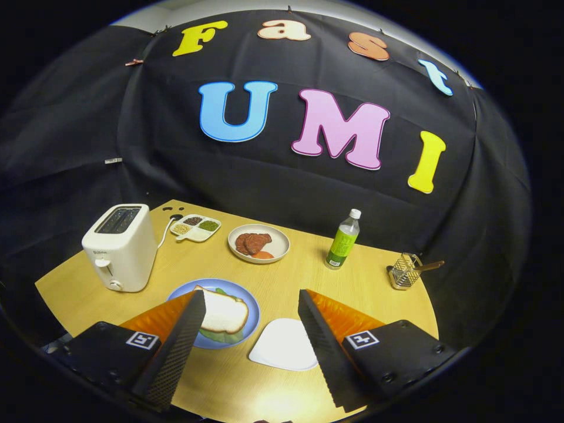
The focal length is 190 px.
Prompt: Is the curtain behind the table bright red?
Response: No, the curtain behind the table is black.

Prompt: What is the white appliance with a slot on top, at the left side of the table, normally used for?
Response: It is normally used for toasting slices of bread.

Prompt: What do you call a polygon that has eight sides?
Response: A polygon with eight sides is called an octagon.

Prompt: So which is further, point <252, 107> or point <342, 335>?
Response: point <252, 107>

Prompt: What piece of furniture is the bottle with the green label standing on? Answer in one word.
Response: Table

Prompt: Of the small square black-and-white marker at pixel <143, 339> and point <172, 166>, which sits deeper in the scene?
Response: point <172, 166>

